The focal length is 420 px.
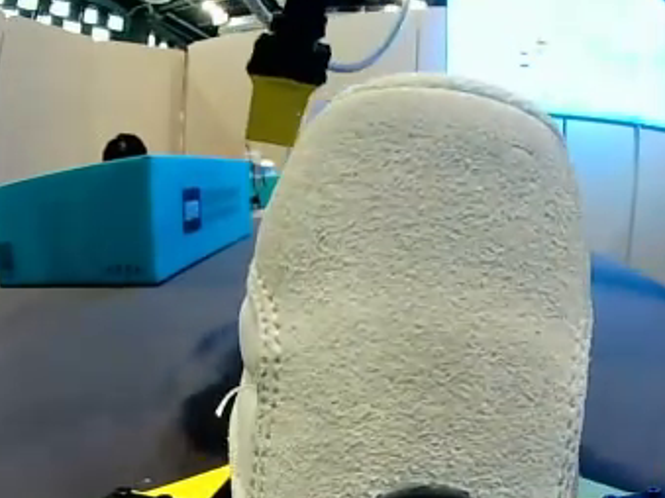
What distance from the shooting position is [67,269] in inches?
17.27

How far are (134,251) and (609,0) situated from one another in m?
1.875

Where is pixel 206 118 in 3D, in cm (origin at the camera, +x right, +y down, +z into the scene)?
(-86.0, -89.7, 264.0)

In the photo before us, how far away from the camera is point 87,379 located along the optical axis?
0.716ft

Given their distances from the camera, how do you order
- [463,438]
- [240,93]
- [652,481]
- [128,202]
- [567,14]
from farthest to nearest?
[240,93] → [567,14] → [128,202] → [652,481] → [463,438]

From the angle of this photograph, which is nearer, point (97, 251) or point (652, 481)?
point (652, 481)

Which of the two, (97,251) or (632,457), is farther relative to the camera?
(97,251)

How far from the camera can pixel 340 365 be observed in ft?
0.254

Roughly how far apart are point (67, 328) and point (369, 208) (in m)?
0.334

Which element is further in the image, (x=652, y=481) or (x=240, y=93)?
(x=240, y=93)

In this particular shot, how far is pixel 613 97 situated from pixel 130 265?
5.587 ft

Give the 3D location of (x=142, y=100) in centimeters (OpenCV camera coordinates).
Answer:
(-126.1, -100.2, 241.4)

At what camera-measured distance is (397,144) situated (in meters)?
0.085

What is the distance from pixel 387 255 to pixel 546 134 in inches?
1.88

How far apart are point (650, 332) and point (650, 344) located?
33 millimetres

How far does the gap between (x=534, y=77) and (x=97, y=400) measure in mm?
1807

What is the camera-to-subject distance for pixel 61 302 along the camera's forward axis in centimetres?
37.6

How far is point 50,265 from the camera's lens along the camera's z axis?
0.441 m

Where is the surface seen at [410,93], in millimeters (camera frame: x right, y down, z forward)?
(16, -36, 88)

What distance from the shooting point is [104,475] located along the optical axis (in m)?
0.136

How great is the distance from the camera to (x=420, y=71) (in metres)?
2.123

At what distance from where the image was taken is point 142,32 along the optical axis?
4.737 metres

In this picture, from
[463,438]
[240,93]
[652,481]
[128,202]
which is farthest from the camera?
[240,93]
